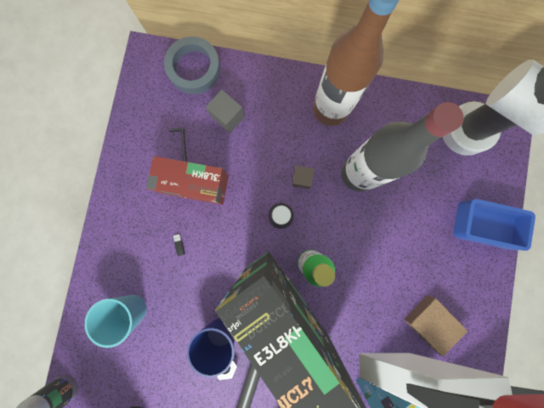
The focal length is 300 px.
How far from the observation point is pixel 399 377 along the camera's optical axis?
27.3 cm

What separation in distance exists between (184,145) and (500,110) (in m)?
0.546

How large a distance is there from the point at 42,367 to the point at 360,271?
4.480 feet

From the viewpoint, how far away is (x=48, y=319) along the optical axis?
1.208m

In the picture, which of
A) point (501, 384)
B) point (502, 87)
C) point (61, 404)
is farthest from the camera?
point (61, 404)

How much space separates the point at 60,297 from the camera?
1215 mm

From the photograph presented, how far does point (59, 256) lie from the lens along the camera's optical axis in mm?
1229

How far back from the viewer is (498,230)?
0.580 meters

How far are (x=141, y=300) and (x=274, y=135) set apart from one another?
41.4cm

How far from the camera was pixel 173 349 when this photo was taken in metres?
0.567

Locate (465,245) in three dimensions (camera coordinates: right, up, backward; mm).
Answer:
(381, -81, -581)

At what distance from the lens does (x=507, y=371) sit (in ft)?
3.884

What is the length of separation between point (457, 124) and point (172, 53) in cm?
53.4

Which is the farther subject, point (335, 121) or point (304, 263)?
point (335, 121)

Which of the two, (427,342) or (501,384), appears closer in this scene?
(501,384)

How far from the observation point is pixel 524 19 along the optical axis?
473 millimetres

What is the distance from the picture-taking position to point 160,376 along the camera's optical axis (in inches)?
22.17

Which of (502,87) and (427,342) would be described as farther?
(427,342)

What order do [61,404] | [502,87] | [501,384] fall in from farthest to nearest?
[61,404] > [502,87] > [501,384]

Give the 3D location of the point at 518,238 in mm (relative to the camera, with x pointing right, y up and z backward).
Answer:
(471, -66, -566)

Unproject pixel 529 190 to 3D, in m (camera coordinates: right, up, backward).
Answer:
(1.086, 0.055, -1.243)

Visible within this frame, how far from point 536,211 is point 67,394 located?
166.6 centimetres

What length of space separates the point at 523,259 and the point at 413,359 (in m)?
1.273
